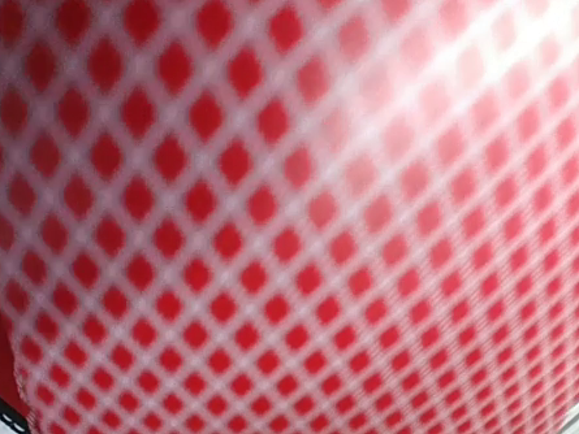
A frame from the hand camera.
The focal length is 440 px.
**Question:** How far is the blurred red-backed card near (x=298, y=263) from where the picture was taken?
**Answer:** 4.0 centimeters

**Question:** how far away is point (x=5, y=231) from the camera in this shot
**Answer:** 3.6 centimeters

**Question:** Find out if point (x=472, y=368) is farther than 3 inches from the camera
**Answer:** nope

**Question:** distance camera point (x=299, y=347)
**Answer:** 4.3 centimeters

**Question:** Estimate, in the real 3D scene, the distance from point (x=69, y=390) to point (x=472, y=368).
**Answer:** 4.6 centimeters

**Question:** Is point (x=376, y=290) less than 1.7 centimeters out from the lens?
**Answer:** nope

